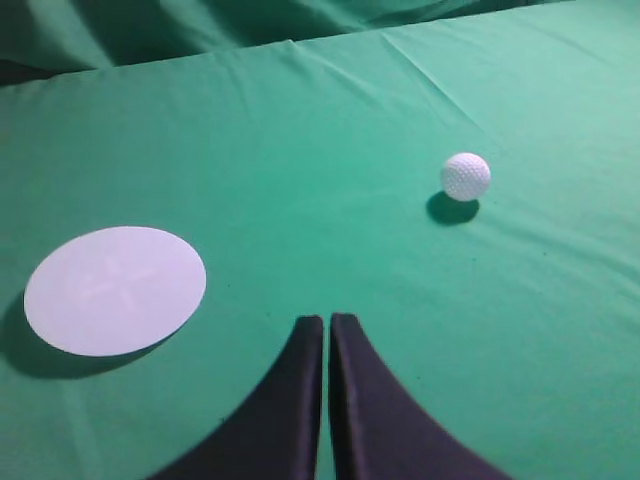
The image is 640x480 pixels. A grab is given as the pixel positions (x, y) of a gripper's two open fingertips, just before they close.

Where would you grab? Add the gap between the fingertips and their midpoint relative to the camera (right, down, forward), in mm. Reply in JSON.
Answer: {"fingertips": [[419, 182], [506, 196]], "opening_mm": 71, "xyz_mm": [120, -29, 415]}

